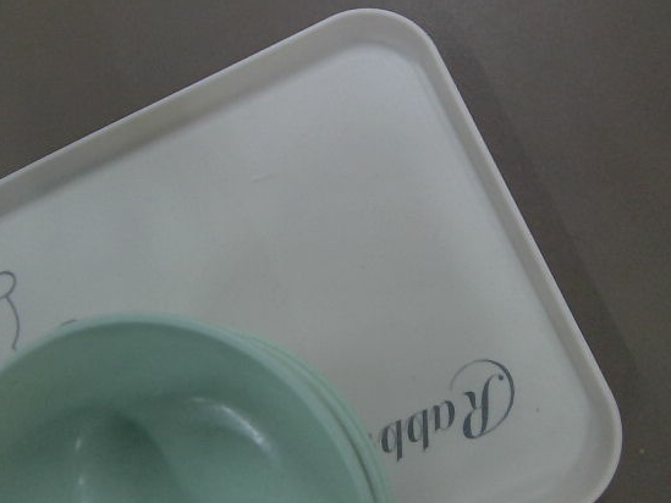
The z-distance from the camera to pixel column 297, row 421 is 20.6 cm.
From the viewpoint of this photo, pixel column 100, row 3 is 27.7 cm away.
The image puts pixel column 550, row 346 at a depth of 22.6 cm.
The estimated depth of pixel column 279, row 305 from the camera is 24.5 cm.
Pixel column 194, row 496 has a depth from the camera of 21.5 cm.
In this image, the depth of pixel column 247, row 329 is roughly 24.5 cm.
